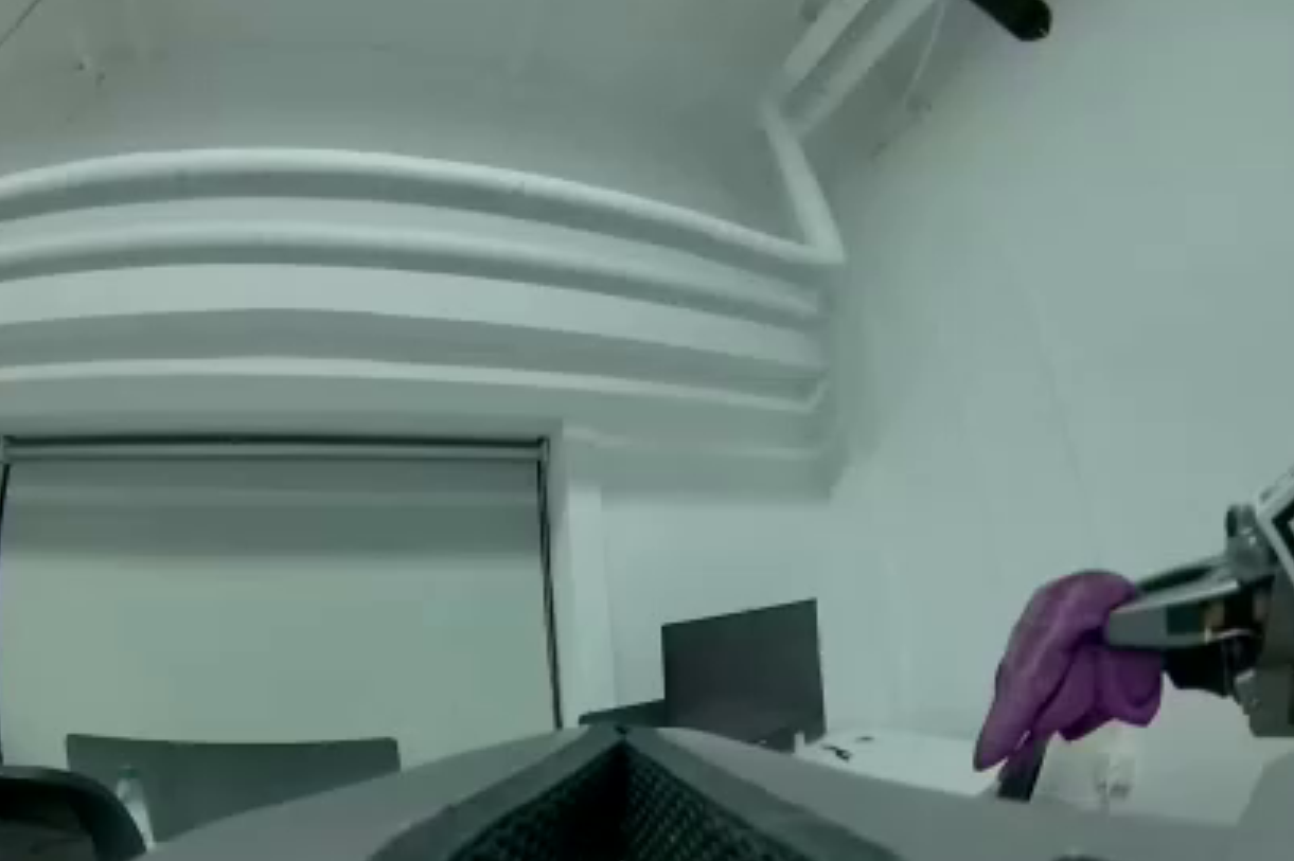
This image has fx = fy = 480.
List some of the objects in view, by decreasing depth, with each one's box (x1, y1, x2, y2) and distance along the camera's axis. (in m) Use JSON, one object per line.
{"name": "black computer monitor", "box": [661, 600, 827, 747], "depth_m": 1.171}
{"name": "white desk", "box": [798, 728, 998, 797], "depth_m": 1.141}

